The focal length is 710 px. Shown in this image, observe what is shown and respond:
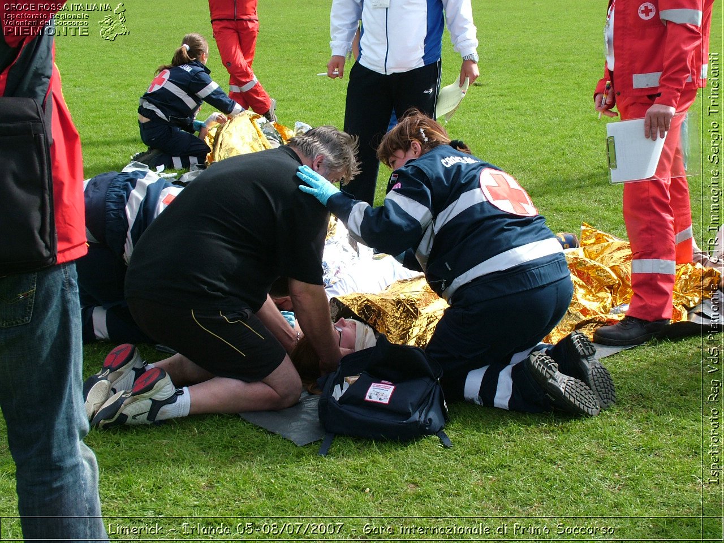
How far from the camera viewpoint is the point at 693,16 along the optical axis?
3.38 metres

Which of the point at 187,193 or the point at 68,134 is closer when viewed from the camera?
the point at 68,134

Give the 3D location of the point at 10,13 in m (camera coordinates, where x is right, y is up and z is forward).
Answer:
(-0.74, 0.54, 1.49)

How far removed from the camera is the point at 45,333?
66.7 inches

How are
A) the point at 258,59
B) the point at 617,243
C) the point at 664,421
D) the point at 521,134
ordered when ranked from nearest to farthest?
the point at 664,421 → the point at 617,243 → the point at 521,134 → the point at 258,59

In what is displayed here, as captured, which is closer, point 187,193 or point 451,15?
point 187,193

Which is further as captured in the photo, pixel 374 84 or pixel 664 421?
pixel 374 84

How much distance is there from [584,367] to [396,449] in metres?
0.92

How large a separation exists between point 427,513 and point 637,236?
2.01 m

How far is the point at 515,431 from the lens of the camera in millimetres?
2936

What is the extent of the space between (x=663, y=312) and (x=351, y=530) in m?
2.16

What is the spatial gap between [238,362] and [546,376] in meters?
1.29

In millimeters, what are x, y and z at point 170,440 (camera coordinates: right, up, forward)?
(-784, -694, 2908)

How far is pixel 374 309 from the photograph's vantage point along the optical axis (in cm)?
377

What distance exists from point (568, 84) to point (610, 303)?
28.2 ft

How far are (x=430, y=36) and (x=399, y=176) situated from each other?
214 cm

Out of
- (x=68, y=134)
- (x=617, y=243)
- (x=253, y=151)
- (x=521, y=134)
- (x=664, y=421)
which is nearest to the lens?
(x=68, y=134)

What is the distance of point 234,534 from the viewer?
2393 millimetres

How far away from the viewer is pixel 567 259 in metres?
4.36

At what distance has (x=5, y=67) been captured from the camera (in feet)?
5.04

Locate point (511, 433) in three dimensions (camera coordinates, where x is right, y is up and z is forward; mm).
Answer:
(618, -669, 2930)

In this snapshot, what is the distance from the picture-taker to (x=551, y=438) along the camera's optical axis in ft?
9.44

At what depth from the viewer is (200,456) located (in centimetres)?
281
